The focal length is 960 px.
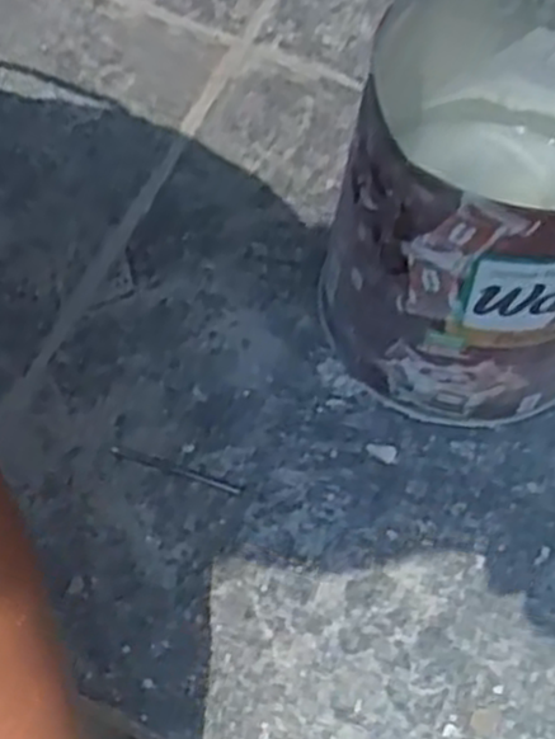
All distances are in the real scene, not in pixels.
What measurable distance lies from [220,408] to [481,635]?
17.2 centimetres

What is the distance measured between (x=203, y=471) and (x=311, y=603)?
0.09 metres

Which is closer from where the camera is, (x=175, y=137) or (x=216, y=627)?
(x=216, y=627)

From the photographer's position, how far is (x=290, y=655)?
43.5cm

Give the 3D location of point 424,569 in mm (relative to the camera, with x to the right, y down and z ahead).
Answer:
(71, 98, 462)

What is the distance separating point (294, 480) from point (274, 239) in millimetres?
147

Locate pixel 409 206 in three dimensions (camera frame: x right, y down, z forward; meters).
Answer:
(0.050, -0.061, 0.392)

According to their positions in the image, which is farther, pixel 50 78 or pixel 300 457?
pixel 50 78

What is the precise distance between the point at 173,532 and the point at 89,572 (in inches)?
1.79

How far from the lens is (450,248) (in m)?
0.40

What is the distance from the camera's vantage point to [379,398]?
50.5cm

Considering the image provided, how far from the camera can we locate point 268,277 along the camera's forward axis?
542 mm

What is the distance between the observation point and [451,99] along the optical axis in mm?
513

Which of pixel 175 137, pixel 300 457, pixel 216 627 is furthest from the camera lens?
pixel 175 137

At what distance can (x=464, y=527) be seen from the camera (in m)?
0.47

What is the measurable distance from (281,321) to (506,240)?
0.17m

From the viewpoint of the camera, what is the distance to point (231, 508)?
0.47 m

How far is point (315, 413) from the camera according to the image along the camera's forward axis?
503 millimetres

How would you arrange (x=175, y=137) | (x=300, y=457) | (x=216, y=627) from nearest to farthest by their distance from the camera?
(x=216, y=627) < (x=300, y=457) < (x=175, y=137)

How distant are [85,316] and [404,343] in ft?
0.58

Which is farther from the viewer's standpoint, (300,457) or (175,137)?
(175,137)

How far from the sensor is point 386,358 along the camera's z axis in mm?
476

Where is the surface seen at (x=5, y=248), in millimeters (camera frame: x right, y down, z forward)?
(-154, -67, 546)
